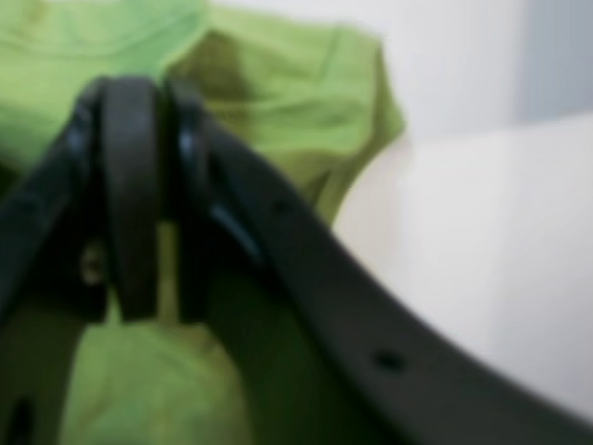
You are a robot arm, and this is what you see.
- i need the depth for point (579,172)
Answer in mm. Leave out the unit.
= 241
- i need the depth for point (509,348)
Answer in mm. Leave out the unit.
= 215
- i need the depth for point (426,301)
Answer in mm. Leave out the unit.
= 205
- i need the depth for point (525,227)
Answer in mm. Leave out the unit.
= 226
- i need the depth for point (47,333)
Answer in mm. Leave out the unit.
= 77
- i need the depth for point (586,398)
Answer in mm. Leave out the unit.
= 223
